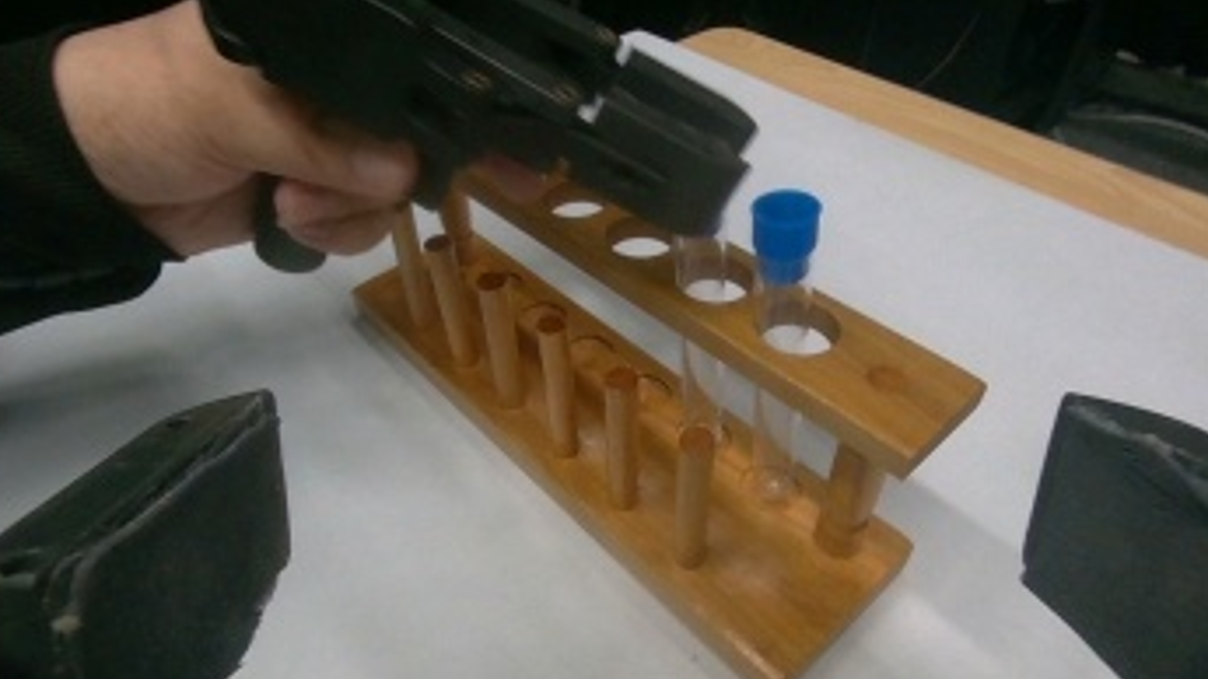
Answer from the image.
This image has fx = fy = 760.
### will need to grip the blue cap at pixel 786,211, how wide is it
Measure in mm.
15 millimetres or so.

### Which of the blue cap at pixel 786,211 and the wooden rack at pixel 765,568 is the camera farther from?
The more distant is the wooden rack.

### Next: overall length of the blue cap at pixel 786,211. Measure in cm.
Estimated 2.2 centimetres.

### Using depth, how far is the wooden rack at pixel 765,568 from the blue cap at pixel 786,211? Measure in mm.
Straight line: 110 millimetres.

